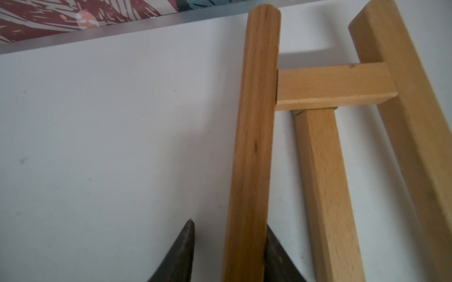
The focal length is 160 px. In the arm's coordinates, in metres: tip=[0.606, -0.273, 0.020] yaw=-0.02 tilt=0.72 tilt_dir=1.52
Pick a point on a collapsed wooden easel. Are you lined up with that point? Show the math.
Collapsed wooden easel: at (388, 81)
Spot straight below the gripper: (225, 226)
Error right in the picture ≈ 0.093 m
Error up in the picture ≈ 0.077 m
Picture right, in the arm's axes = (cos(yaw), sin(yaw)) = (cos(-0.02), sin(-0.02)) = (1.000, -0.020)
Picture up, in the arm's axes = (-sin(yaw), cos(yaw)) = (0.020, 1.000)
Move = error right × picture right + error up × picture up = 0.093 × (1.000, -0.020) + 0.077 × (0.020, 1.000) = (0.095, 0.075) m
New position = tip + move = (0.606, -0.273) + (0.095, 0.075) = (0.701, -0.198) m
Distance to move = √(0.095² + 0.075²) = 0.121 m
Lined up (within 0.02 m)? 0.121 ≥ 0.02, so no
